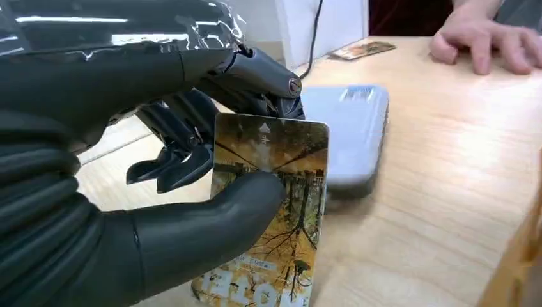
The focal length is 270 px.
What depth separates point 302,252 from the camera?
104 millimetres

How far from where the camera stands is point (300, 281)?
0.104 metres

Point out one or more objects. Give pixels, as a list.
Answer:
- card (297, 220)

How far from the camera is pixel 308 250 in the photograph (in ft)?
0.338

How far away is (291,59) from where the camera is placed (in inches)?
16.07

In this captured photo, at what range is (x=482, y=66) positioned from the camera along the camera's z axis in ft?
0.916
